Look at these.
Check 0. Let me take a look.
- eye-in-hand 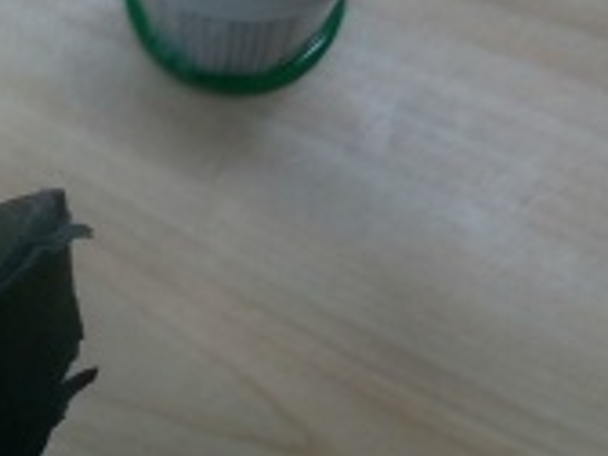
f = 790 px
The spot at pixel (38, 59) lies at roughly 0.134 m from the camera.
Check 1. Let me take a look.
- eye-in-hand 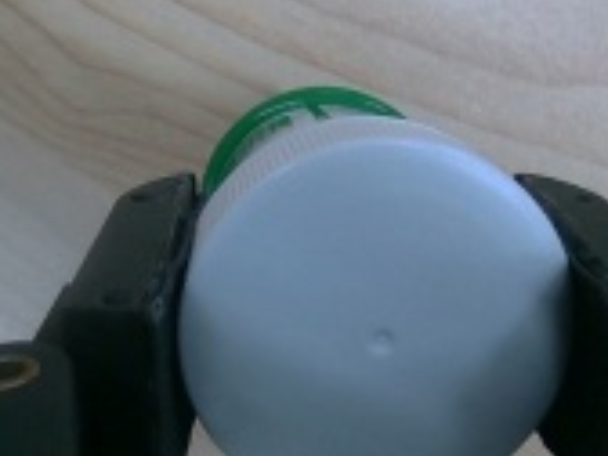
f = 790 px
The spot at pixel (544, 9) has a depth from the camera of 0.155 m.
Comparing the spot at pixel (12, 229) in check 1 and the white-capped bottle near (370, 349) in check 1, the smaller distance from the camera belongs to the white-capped bottle near (370, 349) in check 1.
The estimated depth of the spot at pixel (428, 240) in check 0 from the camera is 0.139 m.
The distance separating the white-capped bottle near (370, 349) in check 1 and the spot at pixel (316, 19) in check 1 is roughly 0.088 m.
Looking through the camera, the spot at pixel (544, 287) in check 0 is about 0.141 m away.
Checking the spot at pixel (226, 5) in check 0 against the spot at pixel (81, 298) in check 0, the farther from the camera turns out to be the spot at pixel (81, 298) in check 0.
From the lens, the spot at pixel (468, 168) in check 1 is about 0.080 m away.
